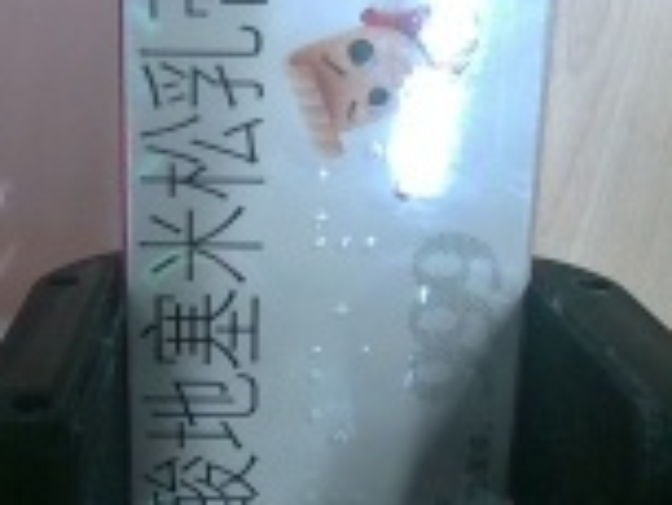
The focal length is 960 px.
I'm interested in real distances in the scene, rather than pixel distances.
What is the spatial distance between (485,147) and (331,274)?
0.061 feet

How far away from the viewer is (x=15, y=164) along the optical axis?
0.977ft

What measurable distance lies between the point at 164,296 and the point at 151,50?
2.3 centimetres

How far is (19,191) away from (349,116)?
0.233 m

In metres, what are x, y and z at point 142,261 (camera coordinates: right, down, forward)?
(-0.018, 0.001, 0.089)

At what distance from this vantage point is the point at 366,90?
0.090m

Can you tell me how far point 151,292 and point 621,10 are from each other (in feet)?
0.821

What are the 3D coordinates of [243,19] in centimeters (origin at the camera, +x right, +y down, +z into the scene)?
(-0.9, -2.1, 8.7)

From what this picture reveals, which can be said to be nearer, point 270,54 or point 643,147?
point 270,54

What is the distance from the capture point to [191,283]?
0.090 meters

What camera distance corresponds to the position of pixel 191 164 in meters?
0.088

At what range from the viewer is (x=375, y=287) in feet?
0.302

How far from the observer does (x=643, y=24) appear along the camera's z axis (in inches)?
12.01

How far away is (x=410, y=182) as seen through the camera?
9.1 centimetres

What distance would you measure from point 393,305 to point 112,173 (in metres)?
0.223

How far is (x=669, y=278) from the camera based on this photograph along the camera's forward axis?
0.314 meters

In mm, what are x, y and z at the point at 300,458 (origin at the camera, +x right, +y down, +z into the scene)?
(-4, 20, 93)

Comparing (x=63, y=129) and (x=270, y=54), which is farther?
(x=63, y=129)

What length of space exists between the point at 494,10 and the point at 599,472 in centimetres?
4.2

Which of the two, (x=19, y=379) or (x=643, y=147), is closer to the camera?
(x=19, y=379)

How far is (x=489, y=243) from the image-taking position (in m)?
0.093
